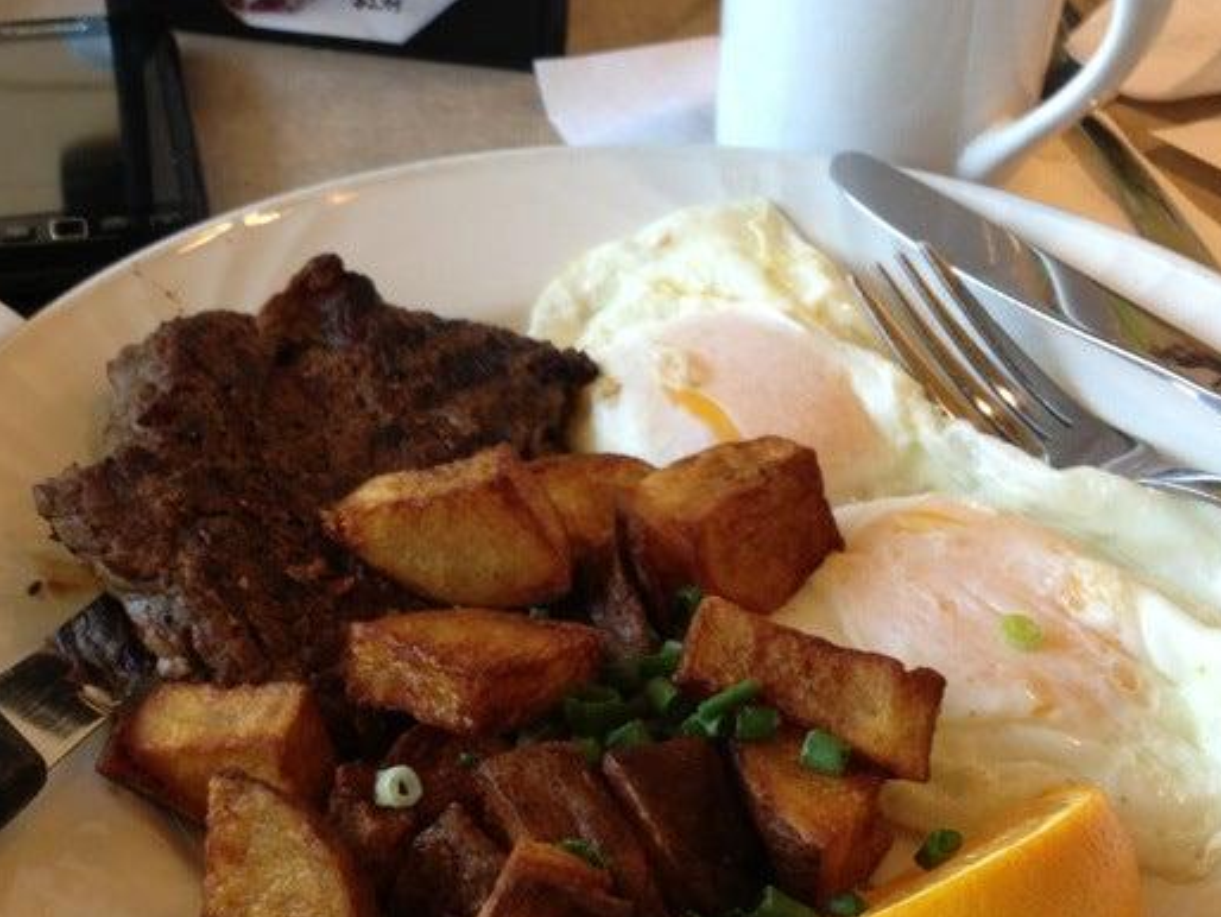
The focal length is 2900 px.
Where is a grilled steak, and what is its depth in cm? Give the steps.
Position in the image: (281, 464)
Edge pixels: (105, 583), (495, 326)
Apparent span = sqrt((495 - 105)^2 + (583 - 326)^2) = 467 px
True span ≈ 8.3 cm
Depth = focal length * true span / apparent span = 2900 * 8.3 / 467 = 51.5 cm
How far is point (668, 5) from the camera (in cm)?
73.2
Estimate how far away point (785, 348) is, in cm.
55.3
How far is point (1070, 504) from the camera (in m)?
0.52
